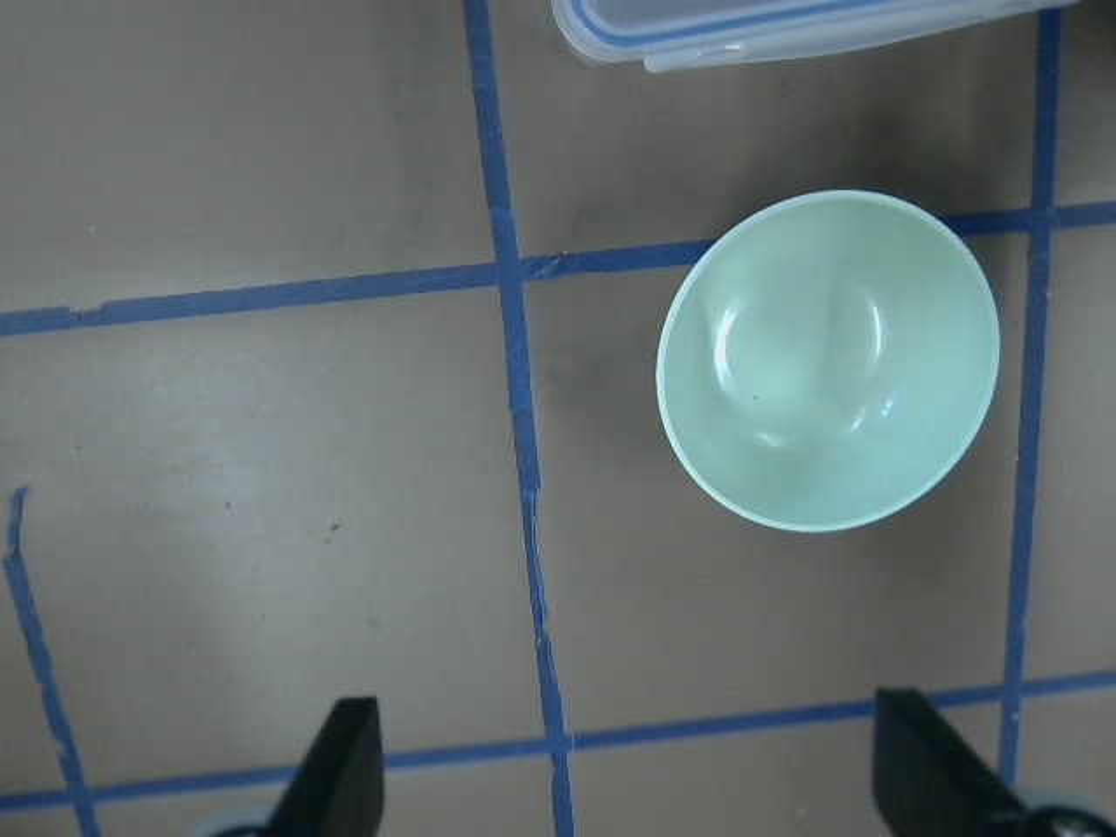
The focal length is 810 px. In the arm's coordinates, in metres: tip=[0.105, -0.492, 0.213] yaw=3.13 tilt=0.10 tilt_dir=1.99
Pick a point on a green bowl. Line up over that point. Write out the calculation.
Green bowl: pixel (829, 360)
Spot straight below the gripper: (568, 448)
Error right in the picture: about 0.120 m
Error up in the picture: about 0.039 m
Picture right, in the arm's axes = (cos(yaw), sin(yaw)) = (cos(3.13), sin(3.13)) = (-1.000, 0.012)
Picture up, in the arm's axes = (-sin(yaw), cos(yaw)) = (-0.012, -1.000)
Move = error right * picture right + error up * picture up = 0.120 * (-1.000, 0.012) + 0.039 * (-0.012, -1.000) = (-0.120, -0.038) m
Target = tip + move = (0.105, -0.492) + (-0.120, -0.038) = (-0.015, -0.530) m
Distance to move = sqrt((-0.120)^2 + (-0.038)^2) = 0.126 m
Lined up to begin with (within 0.02 m)? 0.126 >= 0.02, so no
